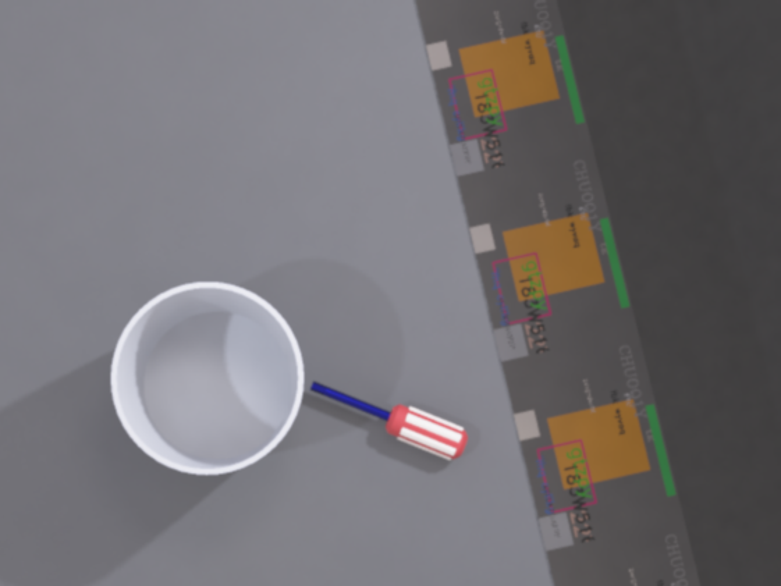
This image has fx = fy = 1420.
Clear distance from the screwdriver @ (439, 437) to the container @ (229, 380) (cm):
1
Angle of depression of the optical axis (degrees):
83
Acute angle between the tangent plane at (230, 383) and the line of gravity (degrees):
90
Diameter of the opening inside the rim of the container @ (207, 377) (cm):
11
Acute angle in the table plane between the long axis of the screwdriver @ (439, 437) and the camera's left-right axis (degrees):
22
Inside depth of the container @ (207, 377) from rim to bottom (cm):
10
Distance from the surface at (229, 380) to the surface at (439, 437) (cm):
14
